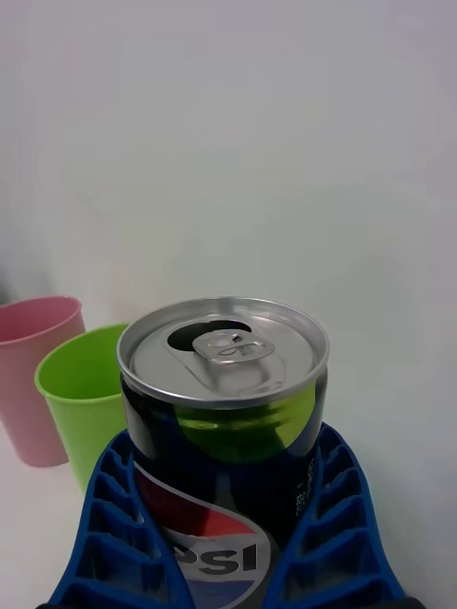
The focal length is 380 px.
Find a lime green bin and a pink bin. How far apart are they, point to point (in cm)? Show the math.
Lime green bin: pixel (81, 385), depth: about 47.4 cm
Pink bin: pixel (14, 383), depth: about 49.9 cm
Gap in the image plane: about 10.0 cm
Depth gap = 49.9 - 47.4 = 2.5 cm
Distance = sqrt(gap in the image plane^2 + depth gap^2) = sqrt(10.0^2 + 2.5^2) = 10.3 cm
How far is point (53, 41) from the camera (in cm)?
51.3
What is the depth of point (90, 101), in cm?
49.3
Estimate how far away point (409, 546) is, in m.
0.342
